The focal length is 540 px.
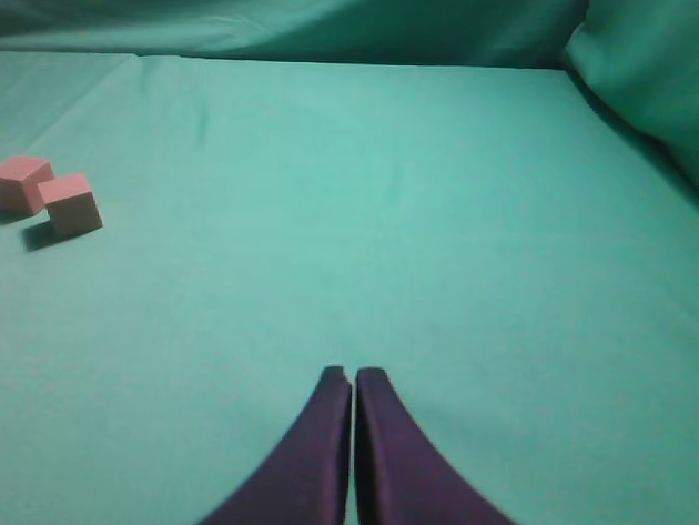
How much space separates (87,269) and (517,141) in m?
0.36

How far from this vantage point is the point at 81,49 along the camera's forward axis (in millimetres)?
685

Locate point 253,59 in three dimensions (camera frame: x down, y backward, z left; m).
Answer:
(-0.255, -0.677, 0.120)

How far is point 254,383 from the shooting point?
273mm

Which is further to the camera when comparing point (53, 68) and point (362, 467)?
point (53, 68)

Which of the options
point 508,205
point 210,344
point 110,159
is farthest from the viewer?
point 110,159

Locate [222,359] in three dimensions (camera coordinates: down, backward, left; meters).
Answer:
(0.050, -0.285, 0.066)

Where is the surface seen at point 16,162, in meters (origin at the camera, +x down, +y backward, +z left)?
(-0.072, -0.394, 0.239)

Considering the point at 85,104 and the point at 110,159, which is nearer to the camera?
the point at 110,159

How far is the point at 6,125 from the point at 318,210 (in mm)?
324

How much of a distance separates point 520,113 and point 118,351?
422mm

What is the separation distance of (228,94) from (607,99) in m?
0.38

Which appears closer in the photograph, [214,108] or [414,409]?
[414,409]

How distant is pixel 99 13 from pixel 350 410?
0.75 meters

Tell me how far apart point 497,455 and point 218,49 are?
0.60 metres

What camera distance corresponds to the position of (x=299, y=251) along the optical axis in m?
0.35

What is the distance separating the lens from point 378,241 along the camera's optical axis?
362 mm

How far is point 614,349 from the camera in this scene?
29.0 centimetres

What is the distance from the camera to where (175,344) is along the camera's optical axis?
0.958ft

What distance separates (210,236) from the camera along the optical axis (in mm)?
364

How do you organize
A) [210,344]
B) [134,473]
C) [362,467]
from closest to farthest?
[362,467]
[134,473]
[210,344]

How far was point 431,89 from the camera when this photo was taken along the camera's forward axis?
58.2 cm

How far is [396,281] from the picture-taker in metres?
0.33
